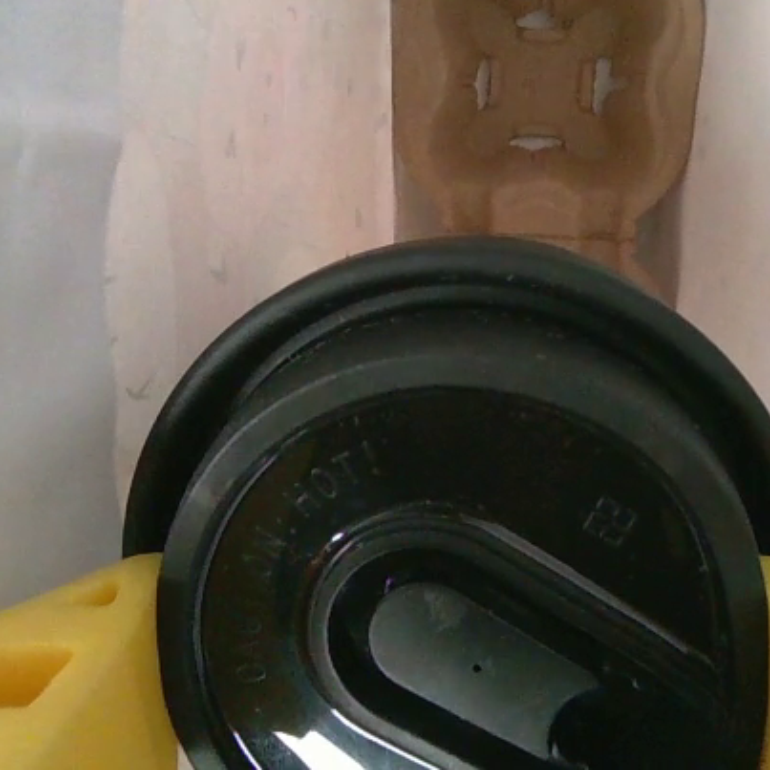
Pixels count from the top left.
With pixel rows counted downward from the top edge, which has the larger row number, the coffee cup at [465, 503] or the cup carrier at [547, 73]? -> the coffee cup
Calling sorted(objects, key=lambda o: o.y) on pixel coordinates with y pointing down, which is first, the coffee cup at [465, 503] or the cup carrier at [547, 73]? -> the cup carrier
